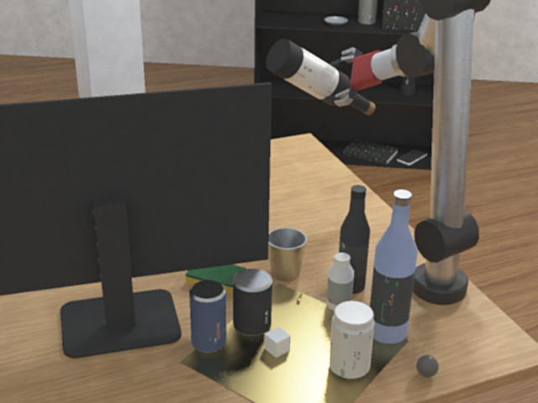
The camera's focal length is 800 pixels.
depth of the bottle seen at 311,73 ... 1.71 meters
depth reading for point 368,201 ... 1.98 meters
point 51,319 camera depth ... 1.55 meters
depth at the block seen at 277,342 ... 1.45 meters
camera proximity point 241,29 vs point 381,65 ... point 381,65
lens-to-can seen at 208,316 distance ... 1.42 meters
point 448,261 distance from lens ... 1.58 meters
point 137,364 distance to camera ... 1.44 meters
